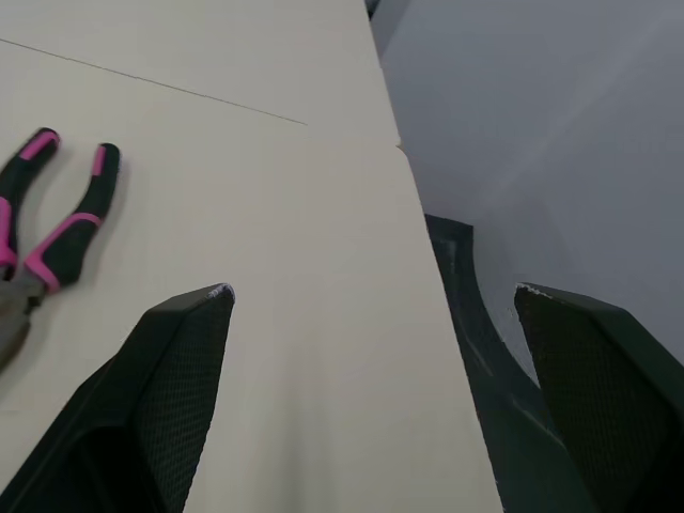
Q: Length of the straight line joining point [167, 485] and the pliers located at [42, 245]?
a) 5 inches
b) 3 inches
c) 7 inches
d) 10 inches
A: c)
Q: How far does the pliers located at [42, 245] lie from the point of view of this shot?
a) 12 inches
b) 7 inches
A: b)
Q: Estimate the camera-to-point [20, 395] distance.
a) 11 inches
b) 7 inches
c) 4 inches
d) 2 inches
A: b)
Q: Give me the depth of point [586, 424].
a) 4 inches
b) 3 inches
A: b)
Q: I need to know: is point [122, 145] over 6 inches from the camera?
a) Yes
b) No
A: a)
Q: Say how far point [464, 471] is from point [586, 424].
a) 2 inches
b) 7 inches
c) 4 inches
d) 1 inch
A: b)
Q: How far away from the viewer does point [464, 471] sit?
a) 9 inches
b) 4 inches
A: a)
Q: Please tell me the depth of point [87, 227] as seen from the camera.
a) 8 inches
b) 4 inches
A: a)
